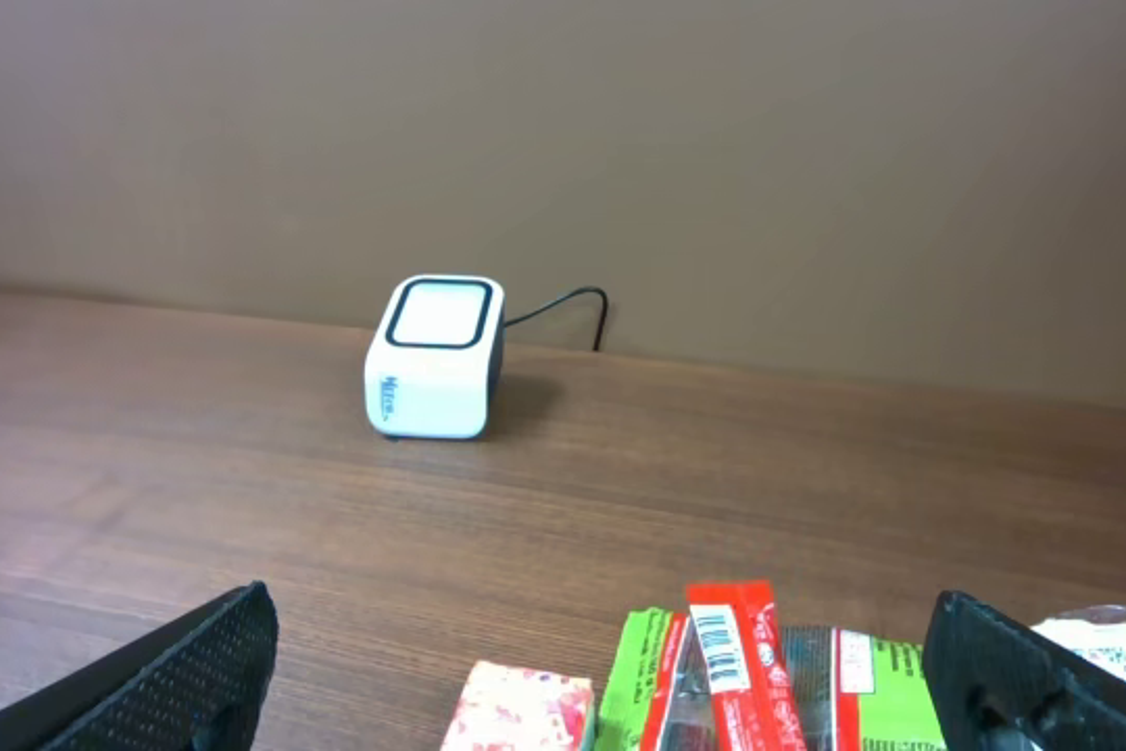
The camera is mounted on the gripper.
width of the scanner in scene (mm): 96
